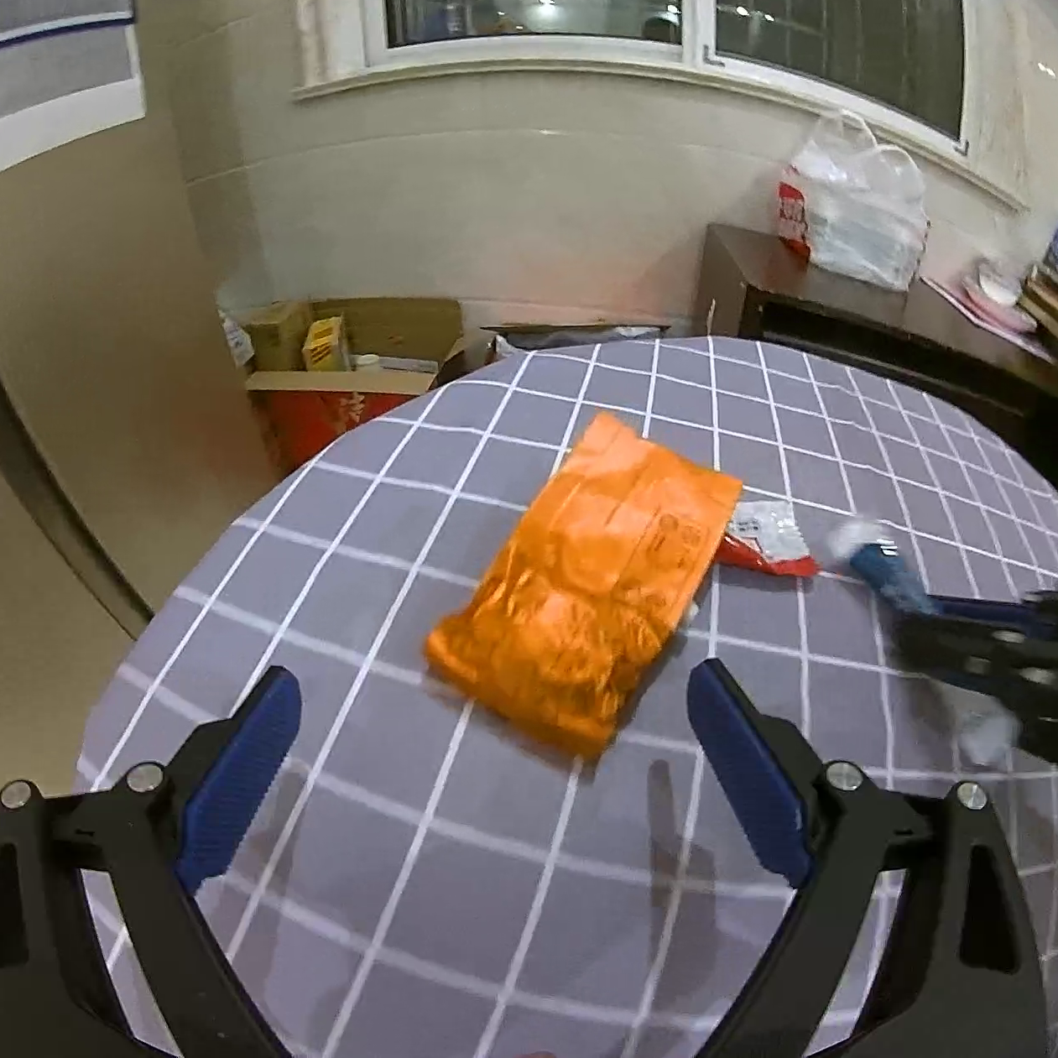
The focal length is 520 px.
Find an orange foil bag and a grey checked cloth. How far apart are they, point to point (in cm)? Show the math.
Orange foil bag: at (596, 575), depth ≈ 14.3 cm
Grey checked cloth: at (434, 885), depth ≈ 10.4 cm
Gap across the image ≈ 8.6 cm
Depth gap = 14.3 - 10.4 = 3.9 cm
Straight-line distance = √(gap across the image² + depth gap²) = √(8.6² + 3.9²) = 9.4 cm
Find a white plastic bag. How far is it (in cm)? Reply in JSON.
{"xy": [853, 196], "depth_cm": 52.9}
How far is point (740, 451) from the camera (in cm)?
21.2
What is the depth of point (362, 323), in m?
1.15
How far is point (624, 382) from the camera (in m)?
0.25
